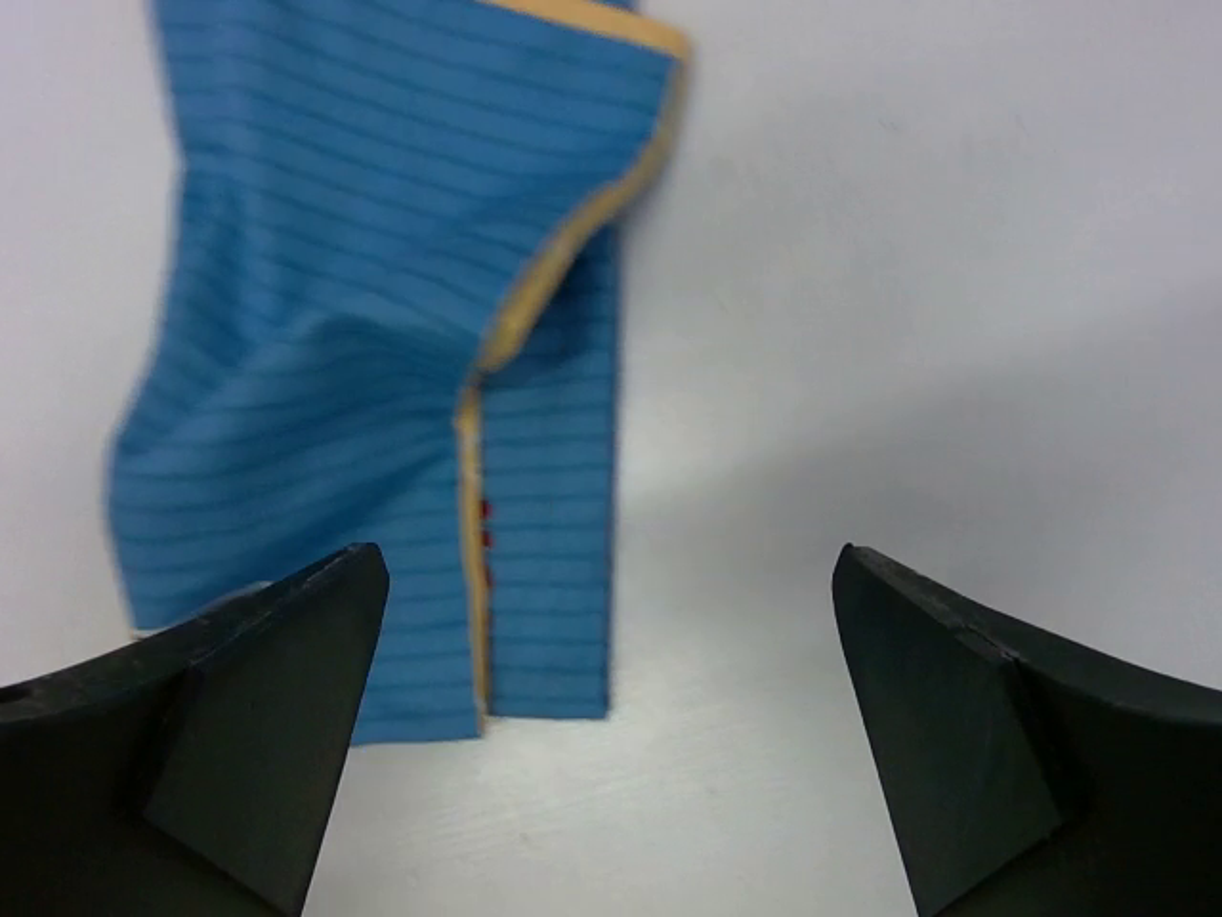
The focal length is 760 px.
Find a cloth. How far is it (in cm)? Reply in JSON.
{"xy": [405, 167], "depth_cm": 30.8}
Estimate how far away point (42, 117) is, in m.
0.334
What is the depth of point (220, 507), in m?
0.269
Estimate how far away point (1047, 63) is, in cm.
27.5
